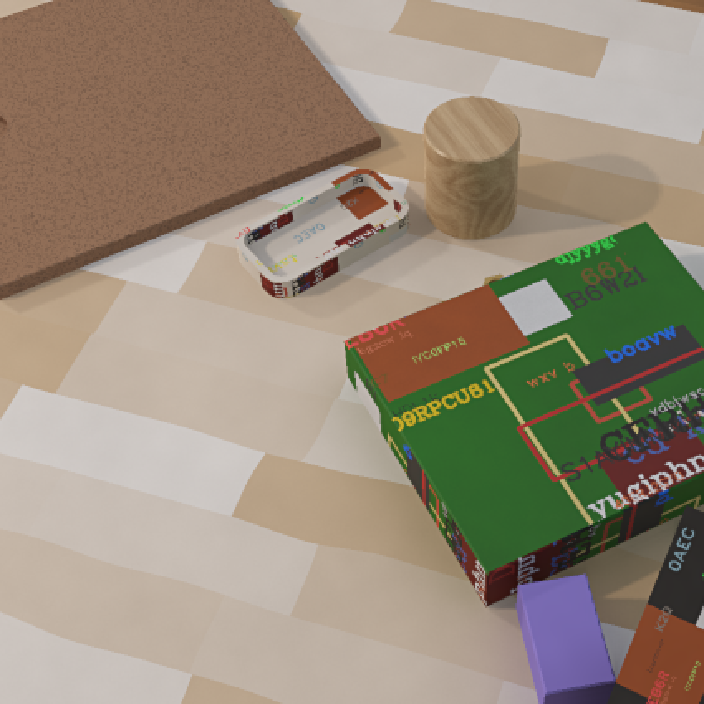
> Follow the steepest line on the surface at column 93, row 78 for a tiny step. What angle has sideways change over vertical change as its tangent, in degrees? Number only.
90
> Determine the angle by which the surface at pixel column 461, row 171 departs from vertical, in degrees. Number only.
0
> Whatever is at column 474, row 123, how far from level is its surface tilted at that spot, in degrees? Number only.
0
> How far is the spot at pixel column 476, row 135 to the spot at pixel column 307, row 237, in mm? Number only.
94
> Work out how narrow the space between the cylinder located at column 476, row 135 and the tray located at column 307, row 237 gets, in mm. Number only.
9
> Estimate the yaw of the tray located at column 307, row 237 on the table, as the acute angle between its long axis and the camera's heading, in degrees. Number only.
59
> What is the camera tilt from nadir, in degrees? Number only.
39
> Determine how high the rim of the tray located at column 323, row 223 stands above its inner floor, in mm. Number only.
8
